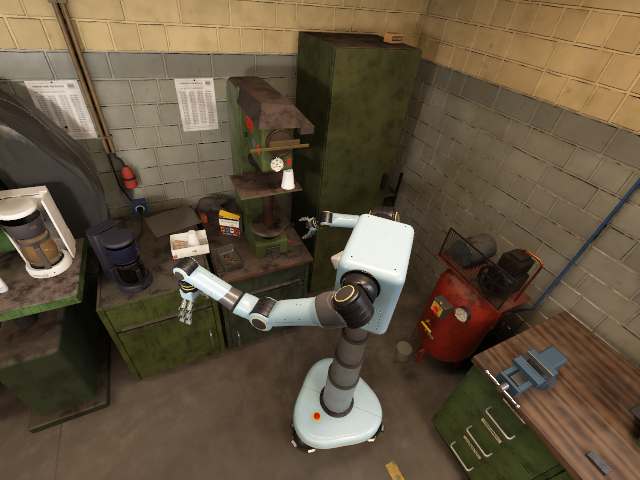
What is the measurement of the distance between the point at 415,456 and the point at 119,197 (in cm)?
241.0

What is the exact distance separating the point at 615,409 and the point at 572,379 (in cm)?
16.4

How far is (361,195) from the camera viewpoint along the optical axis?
7.339 feet

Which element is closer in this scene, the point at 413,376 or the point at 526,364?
the point at 526,364

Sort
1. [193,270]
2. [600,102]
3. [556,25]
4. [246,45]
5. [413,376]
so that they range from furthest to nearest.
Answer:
[413,376]
[246,45]
[556,25]
[600,102]
[193,270]

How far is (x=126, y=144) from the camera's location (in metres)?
1.852

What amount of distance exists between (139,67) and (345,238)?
65.20 inches

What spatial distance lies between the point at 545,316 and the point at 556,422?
2.469 ft

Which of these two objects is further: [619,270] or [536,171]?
[536,171]

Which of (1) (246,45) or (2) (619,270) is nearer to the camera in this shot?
(2) (619,270)

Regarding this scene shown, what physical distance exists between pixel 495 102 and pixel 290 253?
1.495m

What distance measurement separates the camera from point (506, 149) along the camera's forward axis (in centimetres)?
183.6

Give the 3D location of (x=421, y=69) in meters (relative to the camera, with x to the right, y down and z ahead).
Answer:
(0.731, -1.228, 2.274)

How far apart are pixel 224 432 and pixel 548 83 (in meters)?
2.574

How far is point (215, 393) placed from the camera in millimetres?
2024

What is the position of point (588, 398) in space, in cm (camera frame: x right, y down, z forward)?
(113.9, 67.2, 133.9)

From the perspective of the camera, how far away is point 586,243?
1548 mm

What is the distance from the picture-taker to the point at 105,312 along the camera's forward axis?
1.548m

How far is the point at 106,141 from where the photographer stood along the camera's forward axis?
1.800m

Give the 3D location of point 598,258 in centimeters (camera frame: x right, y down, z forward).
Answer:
(135.5, 9.0, 153.6)

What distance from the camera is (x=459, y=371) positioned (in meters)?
2.298

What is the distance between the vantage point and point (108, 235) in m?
1.470

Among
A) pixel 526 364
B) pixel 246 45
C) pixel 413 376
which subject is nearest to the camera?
pixel 526 364
